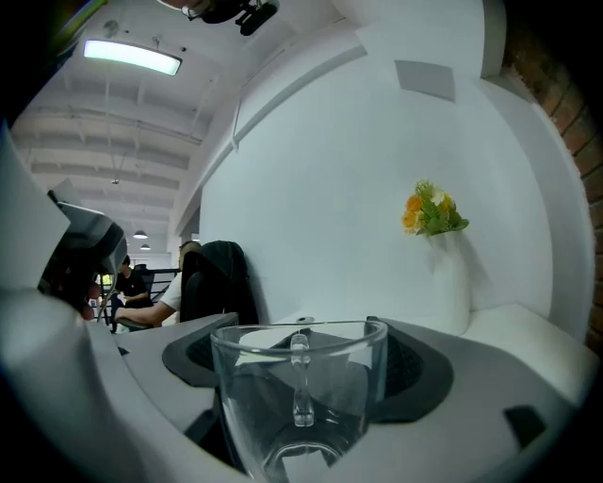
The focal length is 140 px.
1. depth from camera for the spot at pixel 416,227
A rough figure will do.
About 24 cm.
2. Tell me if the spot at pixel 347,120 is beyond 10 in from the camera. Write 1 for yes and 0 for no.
1
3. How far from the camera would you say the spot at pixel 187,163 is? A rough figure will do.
Approximately 255 cm.
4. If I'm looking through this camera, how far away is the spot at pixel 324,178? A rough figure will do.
55 cm.
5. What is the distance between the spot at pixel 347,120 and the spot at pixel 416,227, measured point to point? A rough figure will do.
Straight line: 56 cm.
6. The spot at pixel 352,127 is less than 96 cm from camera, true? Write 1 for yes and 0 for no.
1
